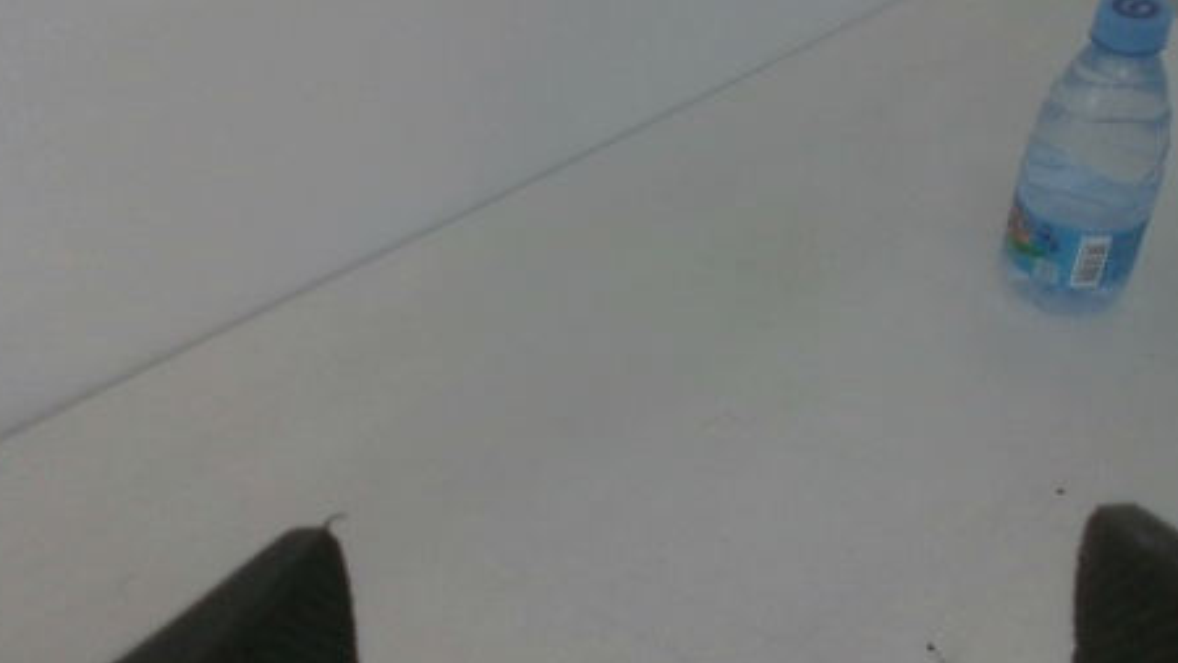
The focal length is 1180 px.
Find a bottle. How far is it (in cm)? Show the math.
Location: (1090, 161)
Opposite edges: (1035, 123), (1167, 167)
Size in the image = √((1167 - 1035)² + (167 - 123)²) = 139 px
Physical size ≈ 6.1 cm
Depth = focal length · physical size / size in the image = 1180 · 6.1 / 139 = 51.8 cm
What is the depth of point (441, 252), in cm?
67.7
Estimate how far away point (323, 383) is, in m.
0.61
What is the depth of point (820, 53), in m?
0.80
